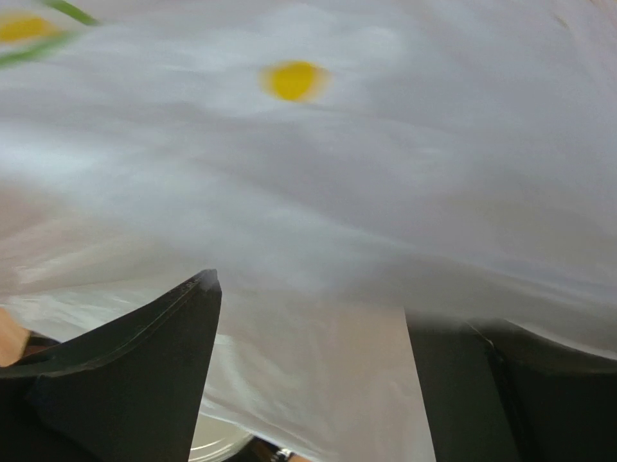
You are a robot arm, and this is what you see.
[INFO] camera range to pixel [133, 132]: 30cm
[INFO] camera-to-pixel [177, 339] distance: 10cm
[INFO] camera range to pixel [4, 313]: 32cm
